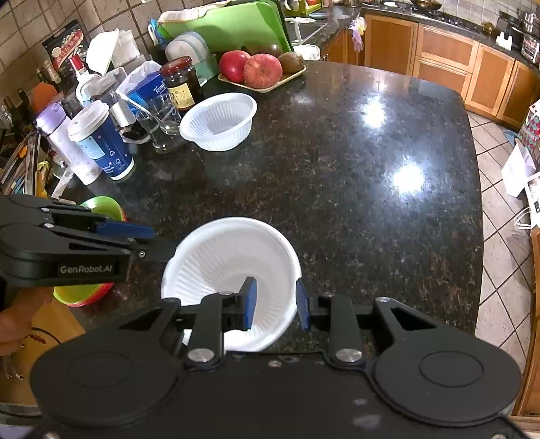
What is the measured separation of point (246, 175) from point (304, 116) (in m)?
0.16

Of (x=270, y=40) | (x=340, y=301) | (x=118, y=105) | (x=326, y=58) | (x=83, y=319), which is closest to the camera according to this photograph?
(x=340, y=301)

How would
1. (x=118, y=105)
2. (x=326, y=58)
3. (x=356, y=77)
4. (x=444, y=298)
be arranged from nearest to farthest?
(x=444, y=298) → (x=118, y=105) → (x=356, y=77) → (x=326, y=58)

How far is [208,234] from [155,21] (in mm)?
976

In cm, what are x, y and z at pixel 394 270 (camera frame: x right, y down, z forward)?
(13.0, 5.4, 25.5)

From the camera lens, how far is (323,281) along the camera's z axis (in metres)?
0.26

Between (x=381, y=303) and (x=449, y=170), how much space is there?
34.1 cm

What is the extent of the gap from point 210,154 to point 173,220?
0.434ft

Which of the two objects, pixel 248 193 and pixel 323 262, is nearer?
pixel 323 262

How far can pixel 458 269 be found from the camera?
0.784 ft

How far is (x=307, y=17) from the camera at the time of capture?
130.8 cm

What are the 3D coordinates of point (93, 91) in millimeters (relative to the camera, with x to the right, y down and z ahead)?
(-422, -301, 408)

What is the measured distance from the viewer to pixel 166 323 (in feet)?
0.23

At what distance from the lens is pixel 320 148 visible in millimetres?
371

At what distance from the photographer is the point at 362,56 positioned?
2.00m

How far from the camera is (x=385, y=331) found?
2.65 inches

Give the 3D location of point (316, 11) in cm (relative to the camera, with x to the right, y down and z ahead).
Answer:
(30.2, -162.9, 143.5)

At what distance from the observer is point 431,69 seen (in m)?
1.74

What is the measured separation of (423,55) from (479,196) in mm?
2308

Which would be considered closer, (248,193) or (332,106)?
(248,193)

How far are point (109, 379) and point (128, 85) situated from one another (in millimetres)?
557

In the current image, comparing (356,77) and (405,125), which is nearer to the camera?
(405,125)

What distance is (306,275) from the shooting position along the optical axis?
271mm
